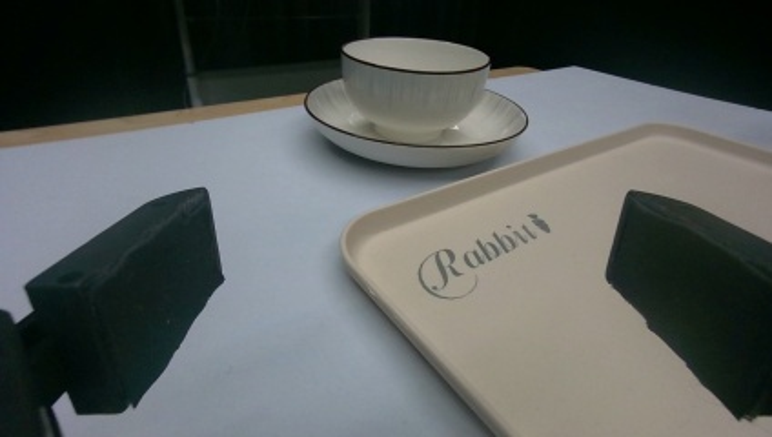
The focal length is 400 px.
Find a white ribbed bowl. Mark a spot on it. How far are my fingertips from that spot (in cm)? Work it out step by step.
Where the fingertips would meet: pixel (419, 244), depth ≈ 11.4 cm
White ribbed bowl: pixel (414, 77), depth ≈ 25.7 cm
Ahead = object depth − fingertip depth = 25.7 − 11.4 = 14.3 cm
Right of the fingertips ≈ 0.9 cm
Down from the fingertips ≈ -10.0 cm
Straight-line distance = √(ahead² + right² + down²) = √(14.3² + 0.9² + (-10.0)²) = 17.5 cm
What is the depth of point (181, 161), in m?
0.282
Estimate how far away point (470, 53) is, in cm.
32.6
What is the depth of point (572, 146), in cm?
31.5
